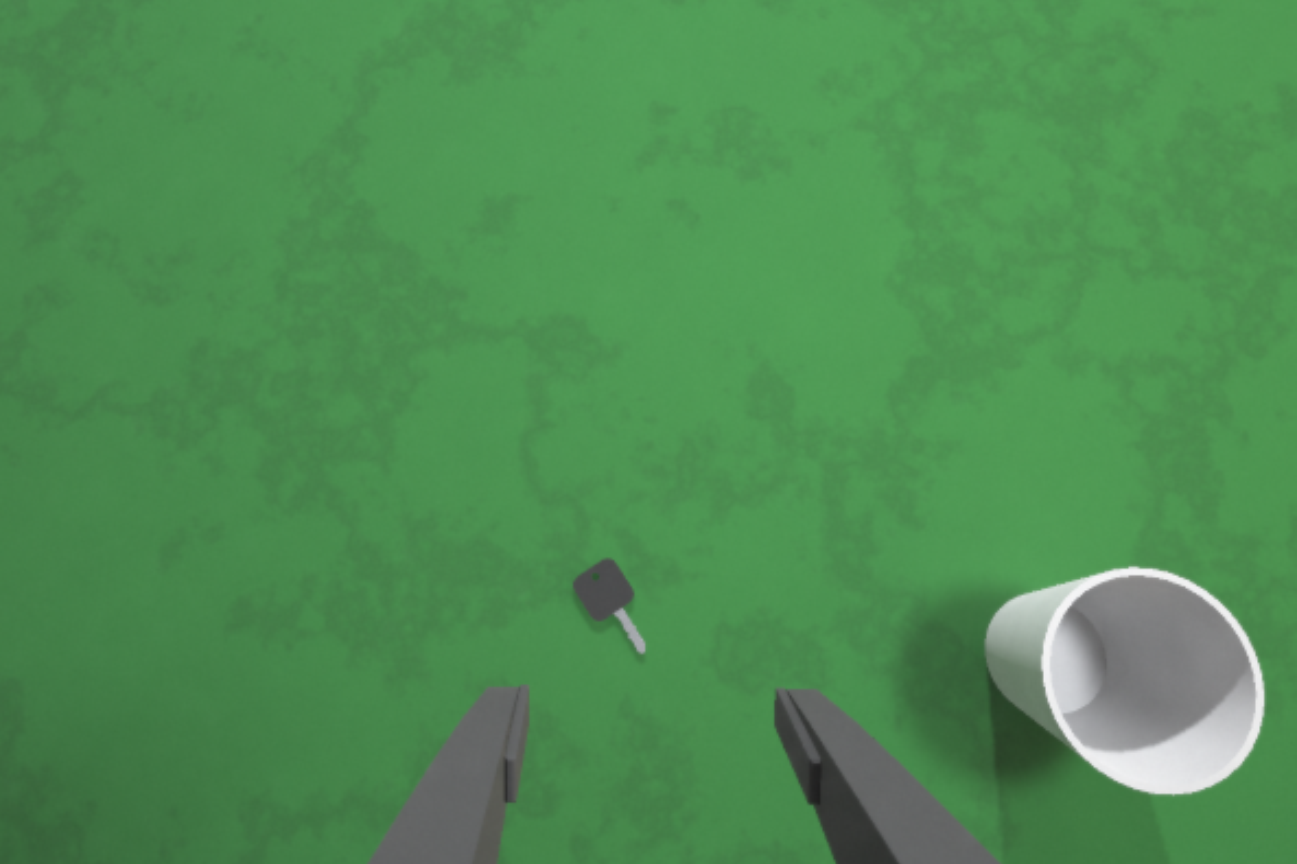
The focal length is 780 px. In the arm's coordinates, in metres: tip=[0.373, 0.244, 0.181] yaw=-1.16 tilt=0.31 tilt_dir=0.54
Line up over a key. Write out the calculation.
Key: at (606, 596)
Going straight down, the gripper lands at: (635, 609)
Offset right in the picture ~ -0.015 m
Offset up in the picture ~ 0.006 m
Picture right, in the arm's axes = (cos(yaw), sin(yaw)) = (cos(-1.16), sin(-1.16)) = (0.399, -0.917)
Picture up, in the arm's axes = (-sin(yaw), cos(yaw)) = (0.917, 0.399)
Move = offset right * picture right + offset up * picture up = -0.015 * (0.399, -0.917) + 0.006 * (0.917, 0.399) = (0.000, 0.016) m
New position = tip + move = (0.373, 0.244) + (0.000, 0.016) = (0.373, 0.260) m
Distance to move = sqrt(0.000**2 + 0.016**2) = 0.016 m
Lined up before the move (within 0.02 m)? 0.016 < 0.02, so yes
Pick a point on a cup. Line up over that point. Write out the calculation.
Cup: at (1134, 676)
Going straight down, the gripper lands at: (635, 609)
Offset right in the picture ~ 0.236 m
Offset up in the picture ~ -0.026 m
Picture right, in the arm's axes = (cos(yaw), sin(yaw)) = (cos(-1.16), sin(-1.16)) = (0.399, -0.917)
Picture up, in the arm's axes = (-sin(yaw), cos(yaw)) = (0.917, 0.399)
Move = offset right * picture right + offset up * picture up = 0.236 * (0.399, -0.917) + (-0.026) * (0.917, 0.399) = (0.070, -0.227) m
New position = tip + move = (0.373, 0.244) + (0.070, -0.227) = (0.443, 0.017) m
Distance to move = sqrt(0.070**2 + (-0.227)**2) = 0.238 m
Lined up before the move (within 0.02 m)? 0.238 >= 0.02, so no
